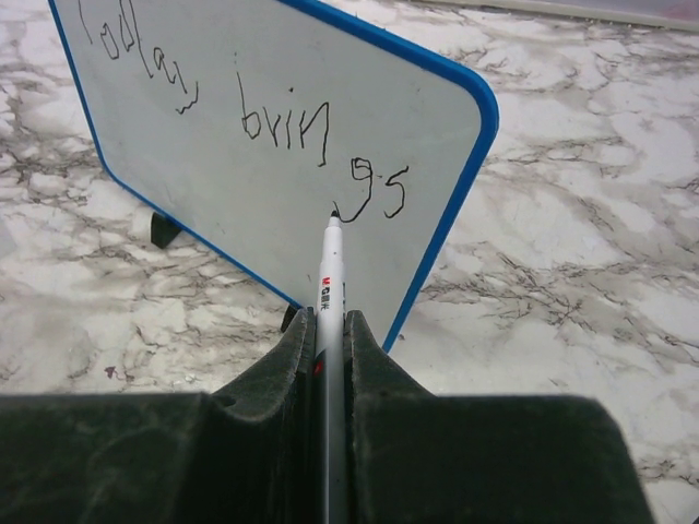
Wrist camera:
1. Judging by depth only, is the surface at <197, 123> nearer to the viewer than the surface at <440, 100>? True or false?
False.
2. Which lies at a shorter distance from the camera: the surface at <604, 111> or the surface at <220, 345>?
Going with the surface at <220, 345>.
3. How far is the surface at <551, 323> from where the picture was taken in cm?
Depth: 34.4 centimeters.
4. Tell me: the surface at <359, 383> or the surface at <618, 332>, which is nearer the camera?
The surface at <359, 383>.
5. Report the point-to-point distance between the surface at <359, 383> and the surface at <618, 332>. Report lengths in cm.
Roughly 33.3 centimeters in a straight line.
